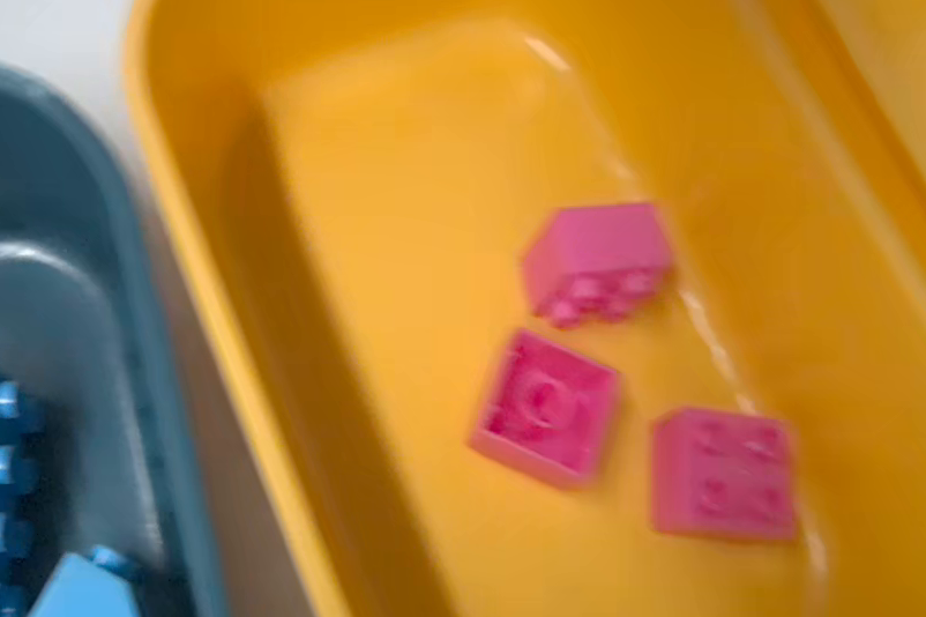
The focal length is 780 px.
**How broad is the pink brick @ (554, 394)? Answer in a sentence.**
It measures about 3.4 cm.

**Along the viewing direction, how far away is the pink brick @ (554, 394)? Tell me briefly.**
Roughly 22.0 cm from the viewpoint.

